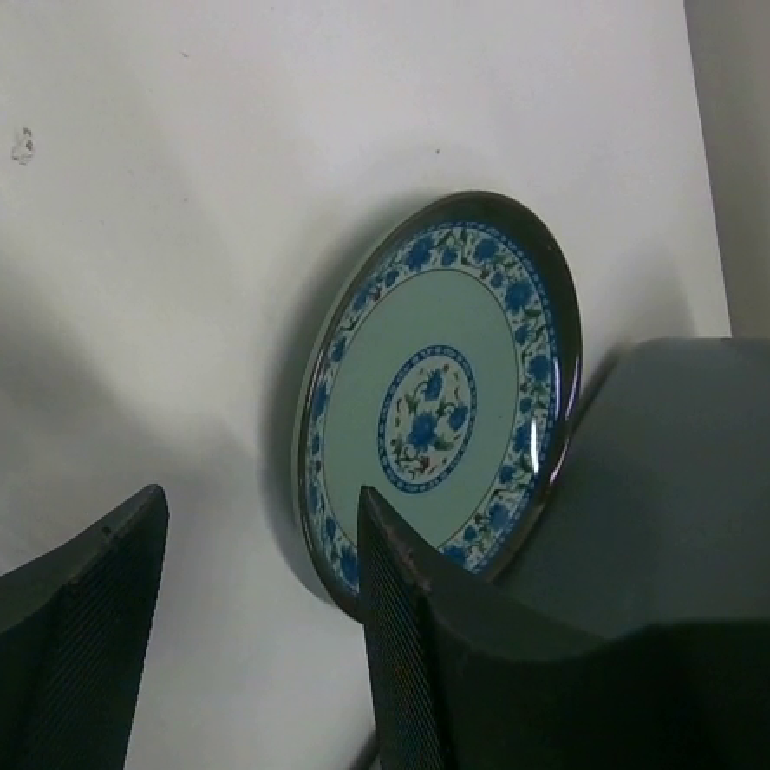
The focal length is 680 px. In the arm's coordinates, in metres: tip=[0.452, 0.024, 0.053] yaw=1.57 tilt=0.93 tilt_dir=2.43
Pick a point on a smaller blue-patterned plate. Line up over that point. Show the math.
Smaller blue-patterned plate: at (444, 373)
Where the gripper would land: (163, 460)
Offset right in the image ≈ 0.113 m
Offset up in the image ≈ 0.012 m
Image right, in the arm's axes = (cos(yaw), sin(yaw)) = (cos(1.57), sin(1.57)) = (0.001, 1.000)
Image up, in the arm's axes = (-sin(yaw), cos(yaw)) = (-1.000, 0.001)
Move = offset right × image right + offset up × image up = 0.113 × (0.001, 1.000) + 0.012 × (-1.000, 0.001) = (-0.012, 0.113) m
Target = tip + move = (0.452, 0.024) + (-0.012, 0.113) = (0.440, 0.137) m
Distance to move = √((-0.012)² + 0.113²) = 0.114 m
Already lined up (within 0.02 m)? 0.114 ≥ 0.02, so no
